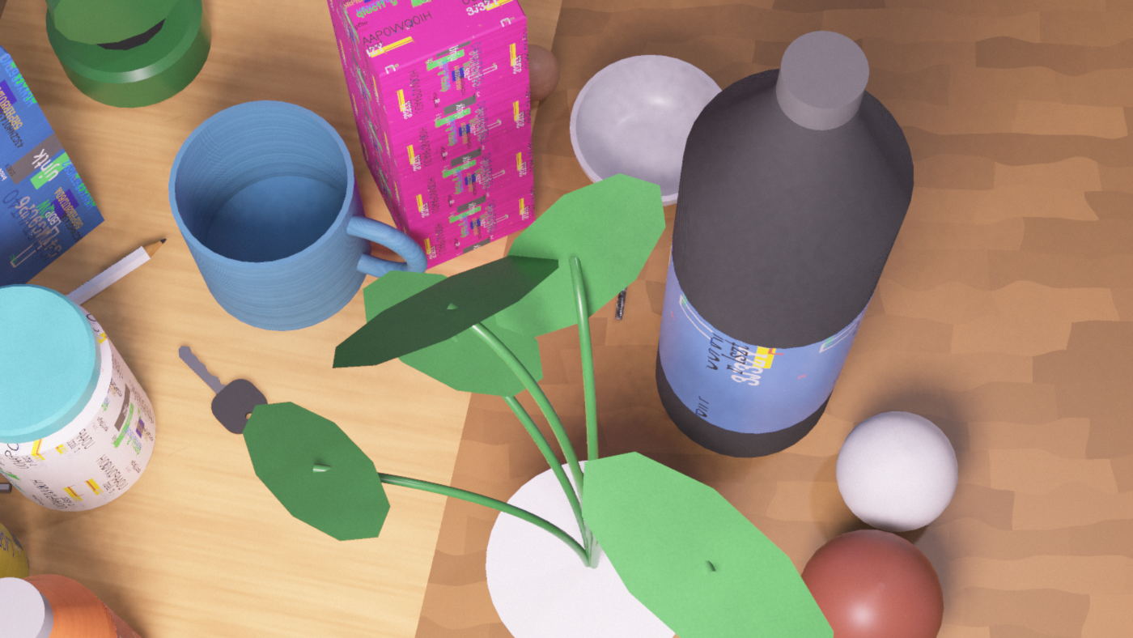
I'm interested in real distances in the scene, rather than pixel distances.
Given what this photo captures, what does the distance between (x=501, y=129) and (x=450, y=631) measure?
237mm

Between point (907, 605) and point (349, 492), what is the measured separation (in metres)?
0.266

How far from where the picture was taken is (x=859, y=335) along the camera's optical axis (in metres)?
0.922

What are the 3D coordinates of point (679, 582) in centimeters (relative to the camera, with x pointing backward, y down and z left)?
(-50.4, 7.2, -3.1)

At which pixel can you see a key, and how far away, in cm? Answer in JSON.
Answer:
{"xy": [227, 397], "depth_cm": 90.7}

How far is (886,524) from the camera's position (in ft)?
2.798

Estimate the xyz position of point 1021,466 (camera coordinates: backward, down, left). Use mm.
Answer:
(-897, 72, -222)

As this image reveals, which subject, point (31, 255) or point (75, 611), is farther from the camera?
point (31, 255)

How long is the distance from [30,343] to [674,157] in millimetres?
342

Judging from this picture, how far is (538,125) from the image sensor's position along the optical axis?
3.165 feet

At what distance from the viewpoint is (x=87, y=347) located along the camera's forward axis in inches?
31.21

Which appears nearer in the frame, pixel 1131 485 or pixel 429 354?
pixel 429 354

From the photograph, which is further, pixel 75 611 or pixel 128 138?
pixel 128 138

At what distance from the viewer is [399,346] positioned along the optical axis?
58.7 cm

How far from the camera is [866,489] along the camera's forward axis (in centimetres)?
84.6

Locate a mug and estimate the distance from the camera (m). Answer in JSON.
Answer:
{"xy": [275, 211], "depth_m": 0.942}

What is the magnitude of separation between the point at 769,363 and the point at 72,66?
406mm

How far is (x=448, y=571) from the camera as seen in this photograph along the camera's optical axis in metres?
0.879

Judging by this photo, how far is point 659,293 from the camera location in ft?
3.053
